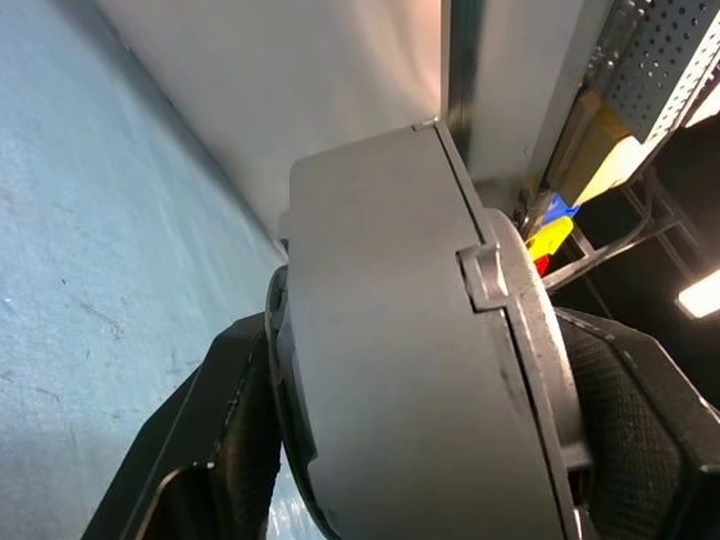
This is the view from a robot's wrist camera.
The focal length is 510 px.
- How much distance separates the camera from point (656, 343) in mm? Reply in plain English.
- It's 74 millimeters away.
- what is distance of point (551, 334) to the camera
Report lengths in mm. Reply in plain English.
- About 73 millimeters.
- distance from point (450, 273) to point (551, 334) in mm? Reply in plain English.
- Roughly 18 millimeters.
